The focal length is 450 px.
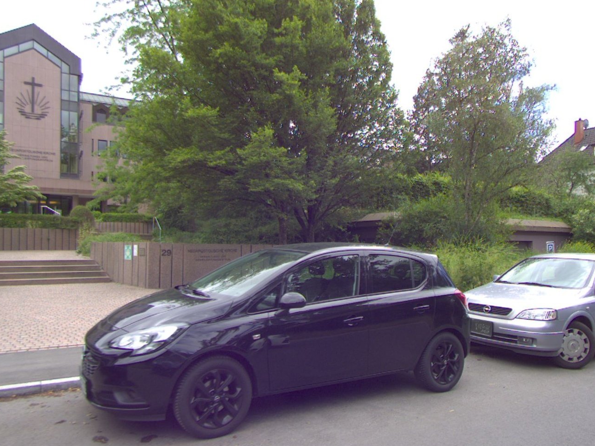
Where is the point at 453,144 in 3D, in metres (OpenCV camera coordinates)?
(5.56, -2.67, 16.34)

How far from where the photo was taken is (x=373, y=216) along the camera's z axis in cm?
2301

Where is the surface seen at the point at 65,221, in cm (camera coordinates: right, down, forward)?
(-1045, -5, 2042)

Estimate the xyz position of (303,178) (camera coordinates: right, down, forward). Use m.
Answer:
(0.18, -1.39, 14.90)

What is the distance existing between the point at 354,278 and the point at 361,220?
64.9ft

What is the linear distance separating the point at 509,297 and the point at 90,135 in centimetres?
5437

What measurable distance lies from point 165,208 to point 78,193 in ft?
77.3

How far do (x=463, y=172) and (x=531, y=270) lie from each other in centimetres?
942

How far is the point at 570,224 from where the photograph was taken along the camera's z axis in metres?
28.8

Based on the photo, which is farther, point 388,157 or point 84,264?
point 388,157

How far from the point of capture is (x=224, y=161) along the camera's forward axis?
12.4 meters

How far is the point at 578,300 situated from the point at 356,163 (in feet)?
42.0

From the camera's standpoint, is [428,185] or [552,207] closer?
[428,185]

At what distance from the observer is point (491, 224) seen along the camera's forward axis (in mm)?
21209

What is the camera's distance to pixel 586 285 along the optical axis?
20.4 feet

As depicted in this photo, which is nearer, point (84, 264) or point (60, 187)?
point (84, 264)

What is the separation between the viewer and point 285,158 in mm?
12686

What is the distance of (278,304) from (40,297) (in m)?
7.54

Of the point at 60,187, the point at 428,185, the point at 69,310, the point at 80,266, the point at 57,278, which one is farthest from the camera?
the point at 60,187

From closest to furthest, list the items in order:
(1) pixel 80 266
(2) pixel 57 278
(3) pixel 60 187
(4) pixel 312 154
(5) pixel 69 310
(5) pixel 69 310
(2) pixel 57 278
(1) pixel 80 266
(4) pixel 312 154
(3) pixel 60 187

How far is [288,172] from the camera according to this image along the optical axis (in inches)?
517

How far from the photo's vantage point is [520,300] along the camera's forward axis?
19.3ft

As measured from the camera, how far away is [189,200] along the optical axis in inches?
611
